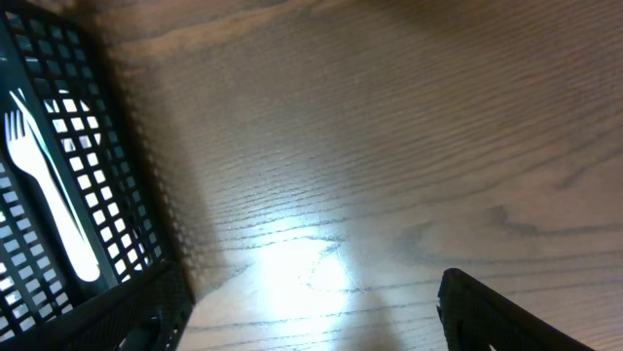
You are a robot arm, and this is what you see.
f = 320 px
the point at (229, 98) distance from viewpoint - 24.8 centimeters.
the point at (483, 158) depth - 24.3 centimeters.
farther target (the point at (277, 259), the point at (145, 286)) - The point at (277, 259).
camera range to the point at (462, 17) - 22.1 centimeters.
